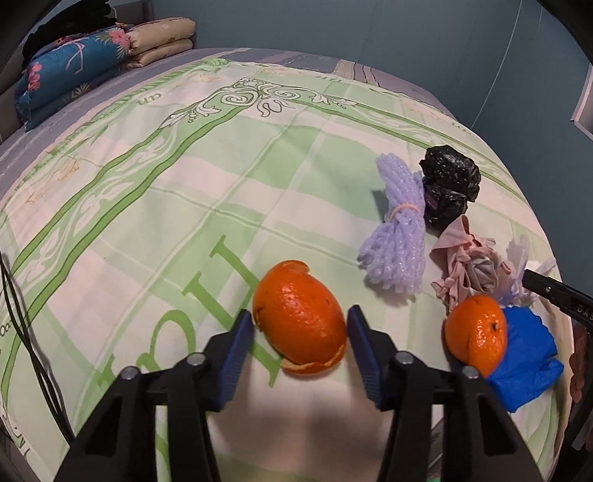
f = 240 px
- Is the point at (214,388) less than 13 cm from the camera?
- yep
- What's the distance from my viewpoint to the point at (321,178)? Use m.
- around 0.224 m
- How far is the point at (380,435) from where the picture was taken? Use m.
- around 0.088 m
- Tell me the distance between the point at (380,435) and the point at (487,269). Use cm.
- around 13.5 cm
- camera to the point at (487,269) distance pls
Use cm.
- around 12.9 cm
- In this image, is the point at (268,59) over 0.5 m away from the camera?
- yep
